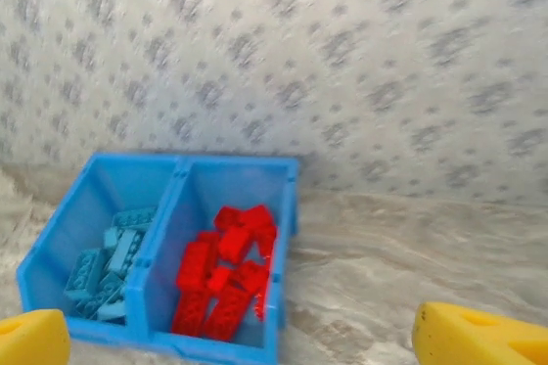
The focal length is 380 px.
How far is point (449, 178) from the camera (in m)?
0.54
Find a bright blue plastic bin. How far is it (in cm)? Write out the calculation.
Pixel: (194, 186)
Edges: (144, 348), (170, 156)
Size in the image = √((170 − 144)² + (348 − 156)²) = 194 px
Physical size ≈ 24.5 cm
Distance = focal length × physical size / size in the image = 380 × 24.5 / 194 = 48.0 cm
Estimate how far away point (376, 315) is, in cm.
45.1
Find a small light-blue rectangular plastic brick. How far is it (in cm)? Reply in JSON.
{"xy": [110, 311], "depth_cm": 46.8}
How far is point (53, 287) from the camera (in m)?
0.48
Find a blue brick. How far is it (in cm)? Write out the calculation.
Pixel: (85, 274)
Edges: (76, 299), (95, 249)
Size in the image = √((95 − 76)² + (299 − 249)²) = 53 px
Physical size ≈ 6.8 cm
Distance = focal length × physical size / size in the image = 380 × 6.8 / 53 = 48.8 cm
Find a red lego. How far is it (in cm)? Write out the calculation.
Pixel: (194, 301)
Edges: (177, 307), (204, 315)
Size in the image = √((204 − 177)² + (315 − 307)²) = 28 px
Physical size ≈ 3.6 cm
Distance = focal length × physical size / size in the image = 380 × 3.6 / 28 = 48.9 cm
